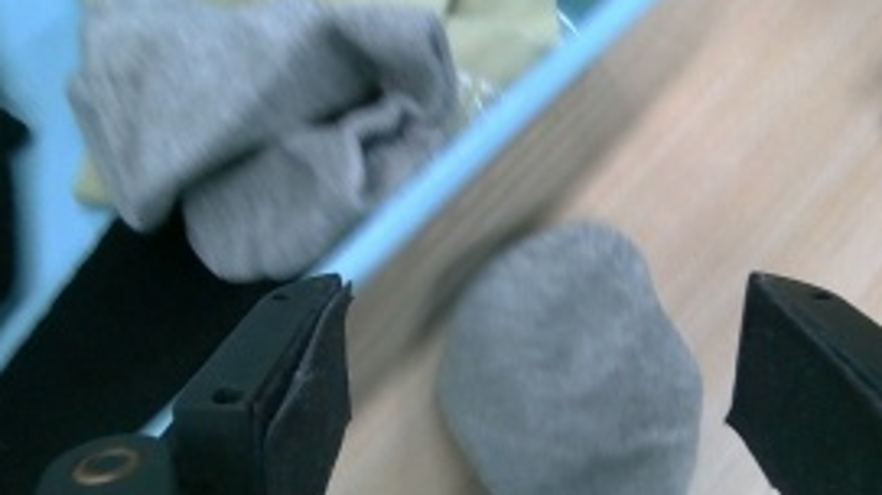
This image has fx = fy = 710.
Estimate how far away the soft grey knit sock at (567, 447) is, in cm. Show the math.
True size ≈ 6.1 cm
Edge pixels: (463, 447), (694, 447)
Apparent size = 694 − 463 = 231 px
Distance from the camera = focal length × true size ÷ apparent size = 710 × 6.1 ÷ 231 = 18.7 cm
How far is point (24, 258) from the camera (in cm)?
17.6
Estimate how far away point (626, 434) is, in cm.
17.8
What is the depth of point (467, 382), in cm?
18.3
